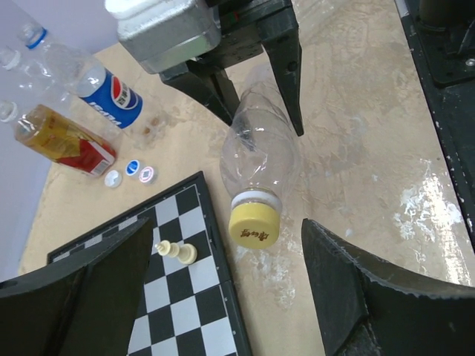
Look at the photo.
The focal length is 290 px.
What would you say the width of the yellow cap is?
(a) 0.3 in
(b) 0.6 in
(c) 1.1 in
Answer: c
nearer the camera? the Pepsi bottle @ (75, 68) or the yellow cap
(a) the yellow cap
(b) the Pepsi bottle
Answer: a
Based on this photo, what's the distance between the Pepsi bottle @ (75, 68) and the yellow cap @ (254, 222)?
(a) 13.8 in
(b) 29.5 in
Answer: a
